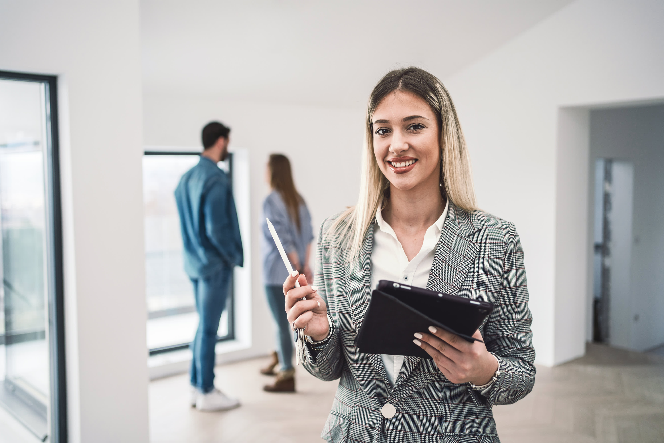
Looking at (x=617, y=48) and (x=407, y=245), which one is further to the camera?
(x=617, y=48)

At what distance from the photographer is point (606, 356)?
4891mm

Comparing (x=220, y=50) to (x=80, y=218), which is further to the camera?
(x=220, y=50)

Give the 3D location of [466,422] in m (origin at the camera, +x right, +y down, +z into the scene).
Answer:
(0.31, 0.47, 1.20)

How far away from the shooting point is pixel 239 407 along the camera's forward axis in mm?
3609

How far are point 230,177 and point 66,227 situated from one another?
7.99 feet

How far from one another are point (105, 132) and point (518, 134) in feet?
11.7

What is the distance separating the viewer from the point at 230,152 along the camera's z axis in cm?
479

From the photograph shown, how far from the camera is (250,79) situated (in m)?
4.25

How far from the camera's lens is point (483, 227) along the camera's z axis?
4.13 ft

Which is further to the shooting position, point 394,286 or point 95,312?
point 95,312

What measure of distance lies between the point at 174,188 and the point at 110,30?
85.6 inches

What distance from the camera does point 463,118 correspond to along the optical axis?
512cm

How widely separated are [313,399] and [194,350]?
920 mm

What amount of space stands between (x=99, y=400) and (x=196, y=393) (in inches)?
44.7

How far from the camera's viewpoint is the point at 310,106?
5082 mm

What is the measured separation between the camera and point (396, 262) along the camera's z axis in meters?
1.32

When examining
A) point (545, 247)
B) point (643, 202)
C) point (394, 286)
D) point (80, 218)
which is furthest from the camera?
point (643, 202)

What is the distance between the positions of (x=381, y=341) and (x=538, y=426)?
2803mm

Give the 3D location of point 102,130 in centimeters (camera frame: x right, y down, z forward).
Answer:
(-110, -43, 248)

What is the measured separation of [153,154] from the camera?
4.40 metres

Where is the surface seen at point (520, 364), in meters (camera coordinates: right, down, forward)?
(0.44, 0.33, 1.20)

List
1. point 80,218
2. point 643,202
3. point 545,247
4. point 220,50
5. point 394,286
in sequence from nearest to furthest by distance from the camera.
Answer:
point 394,286
point 80,218
point 220,50
point 545,247
point 643,202
